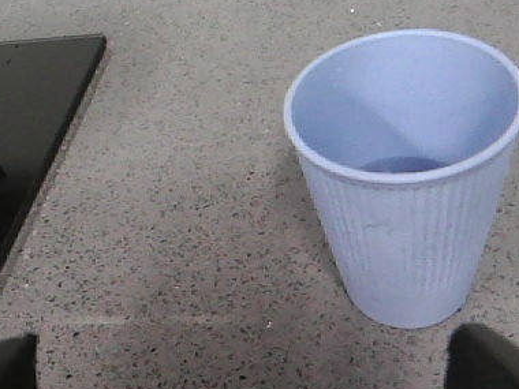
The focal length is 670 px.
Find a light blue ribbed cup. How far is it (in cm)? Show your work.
Position in the image: (406, 119)
Opposite edges: (347, 291), (430, 30)
Apparent size = sqrt((430 - 347)**2 + (291 - 30)**2) = 274 px
Physical size ~ 11.3 cm
Depth = focal length * physical size / apparent size = 670 * 11.3 / 274 = 27.6 cm
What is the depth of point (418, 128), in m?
0.28
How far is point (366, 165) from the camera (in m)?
0.30
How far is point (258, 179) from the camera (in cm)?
37.3
